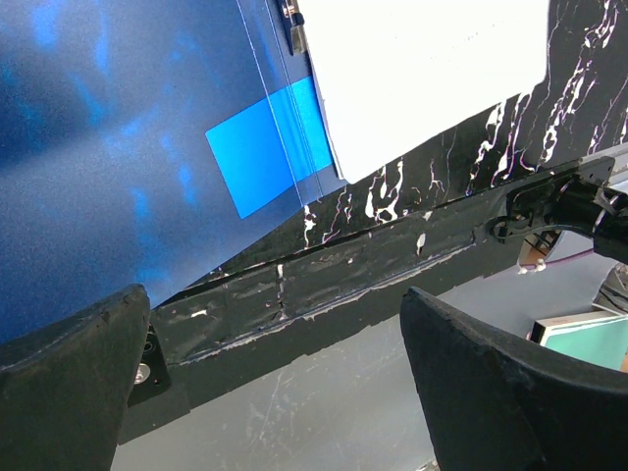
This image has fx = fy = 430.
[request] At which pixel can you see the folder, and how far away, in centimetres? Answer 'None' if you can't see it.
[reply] column 49, row 147, 22.8 centimetres
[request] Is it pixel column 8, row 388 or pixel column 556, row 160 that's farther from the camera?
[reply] pixel column 556, row 160
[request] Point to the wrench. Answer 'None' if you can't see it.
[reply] None
